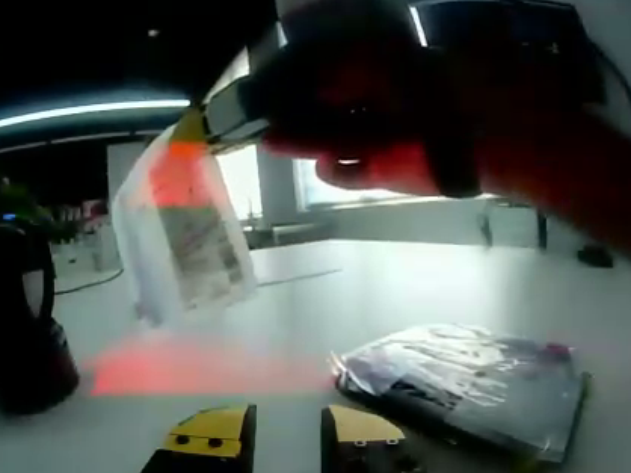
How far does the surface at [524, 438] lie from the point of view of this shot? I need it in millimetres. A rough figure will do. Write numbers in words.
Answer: Ninety-eight millimetres
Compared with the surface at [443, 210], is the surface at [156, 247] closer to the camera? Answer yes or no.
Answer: Yes
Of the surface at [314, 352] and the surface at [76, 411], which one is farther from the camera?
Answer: The surface at [314, 352]
